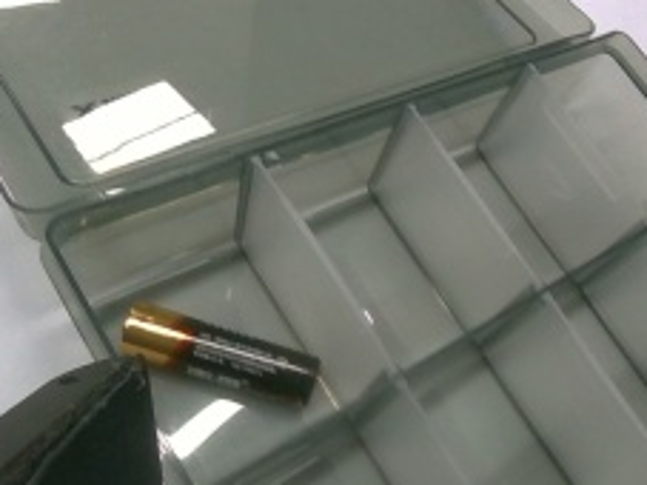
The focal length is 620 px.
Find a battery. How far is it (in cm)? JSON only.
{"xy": [220, 358], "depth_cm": 15.5}
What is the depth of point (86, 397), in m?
0.073
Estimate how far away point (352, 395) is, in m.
0.162
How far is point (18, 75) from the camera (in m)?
0.181
